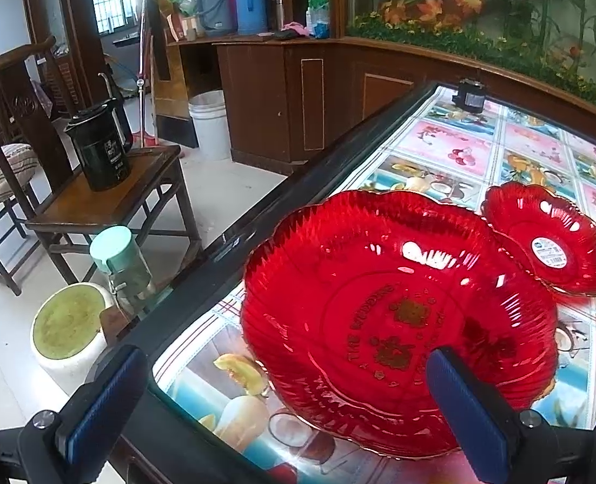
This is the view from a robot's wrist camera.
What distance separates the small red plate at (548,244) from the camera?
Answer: 27.6 centimeters.
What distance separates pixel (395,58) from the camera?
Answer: 122.2 centimeters.
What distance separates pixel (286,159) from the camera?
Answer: 168.1 centimeters.
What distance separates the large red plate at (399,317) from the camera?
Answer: 22.3 centimeters.
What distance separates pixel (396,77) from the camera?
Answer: 127.5 centimeters.
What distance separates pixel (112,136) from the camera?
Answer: 83.4 centimeters.
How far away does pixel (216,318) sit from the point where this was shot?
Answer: 22.7 centimeters.
